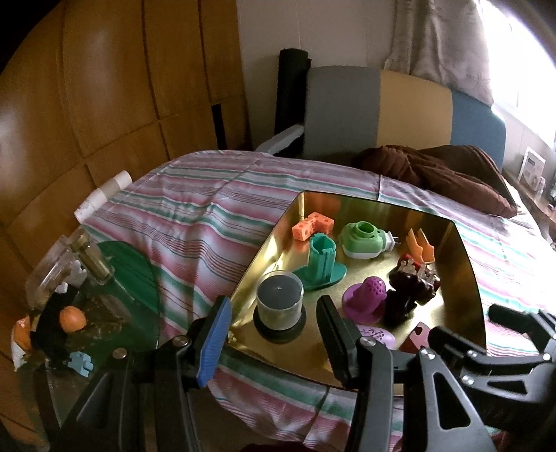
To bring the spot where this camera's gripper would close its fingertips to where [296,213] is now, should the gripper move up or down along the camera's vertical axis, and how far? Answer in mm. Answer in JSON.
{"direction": "up", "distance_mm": 82}

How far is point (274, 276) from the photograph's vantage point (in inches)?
7.53

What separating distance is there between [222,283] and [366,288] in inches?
7.21

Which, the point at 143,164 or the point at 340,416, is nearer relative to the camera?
the point at 340,416

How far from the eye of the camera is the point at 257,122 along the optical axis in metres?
1.334

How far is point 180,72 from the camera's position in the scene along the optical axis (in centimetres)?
70.2

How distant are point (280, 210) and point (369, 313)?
9.77 inches

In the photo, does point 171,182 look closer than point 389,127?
Yes

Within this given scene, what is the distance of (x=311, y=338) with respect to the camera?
21.4 cm

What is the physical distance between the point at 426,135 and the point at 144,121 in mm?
1247

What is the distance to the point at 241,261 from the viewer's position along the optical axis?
313 mm

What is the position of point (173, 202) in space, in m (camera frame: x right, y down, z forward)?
(-0.240, -0.097, 0.466)

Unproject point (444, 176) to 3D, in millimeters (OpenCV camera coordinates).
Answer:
(445, -173, 408)

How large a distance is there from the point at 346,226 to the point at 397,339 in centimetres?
16.5

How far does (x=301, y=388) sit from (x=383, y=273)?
183 mm

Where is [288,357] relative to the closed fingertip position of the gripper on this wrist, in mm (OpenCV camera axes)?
(16, 85, 70)

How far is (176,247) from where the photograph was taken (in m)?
0.348

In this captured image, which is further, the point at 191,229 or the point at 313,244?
the point at 191,229

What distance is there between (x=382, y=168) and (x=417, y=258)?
329 mm

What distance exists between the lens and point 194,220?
39.8 centimetres

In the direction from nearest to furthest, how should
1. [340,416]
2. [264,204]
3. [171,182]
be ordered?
[340,416], [264,204], [171,182]

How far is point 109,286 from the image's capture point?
284 millimetres

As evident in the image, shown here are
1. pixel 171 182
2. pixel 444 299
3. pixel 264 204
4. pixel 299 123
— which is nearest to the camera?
pixel 444 299

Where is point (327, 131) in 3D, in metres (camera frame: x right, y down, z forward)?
(0.265, -0.554, 0.938)

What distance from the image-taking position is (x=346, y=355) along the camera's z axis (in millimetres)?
71

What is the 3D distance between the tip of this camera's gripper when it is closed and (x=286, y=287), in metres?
0.053

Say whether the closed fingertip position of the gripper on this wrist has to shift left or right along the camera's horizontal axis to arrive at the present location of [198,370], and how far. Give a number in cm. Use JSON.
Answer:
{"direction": "left", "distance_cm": 2.7}
